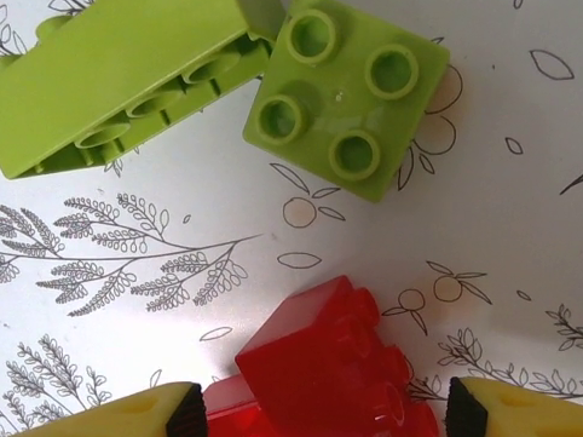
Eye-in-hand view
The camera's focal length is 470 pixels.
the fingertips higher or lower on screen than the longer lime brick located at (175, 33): lower
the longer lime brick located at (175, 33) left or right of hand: left
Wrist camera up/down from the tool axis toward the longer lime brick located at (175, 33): up
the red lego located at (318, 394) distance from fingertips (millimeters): 2
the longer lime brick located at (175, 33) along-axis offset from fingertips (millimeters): 20
